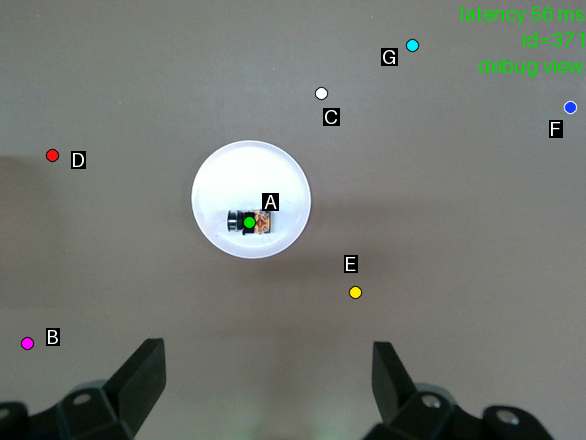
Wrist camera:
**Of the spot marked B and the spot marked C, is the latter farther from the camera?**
nope

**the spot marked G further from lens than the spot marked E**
nope

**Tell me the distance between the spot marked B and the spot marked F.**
about 975 mm

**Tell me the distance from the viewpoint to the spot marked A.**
about 544 mm

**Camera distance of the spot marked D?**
about 552 mm

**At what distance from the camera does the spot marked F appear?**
about 536 mm

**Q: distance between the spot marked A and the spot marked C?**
about 224 mm

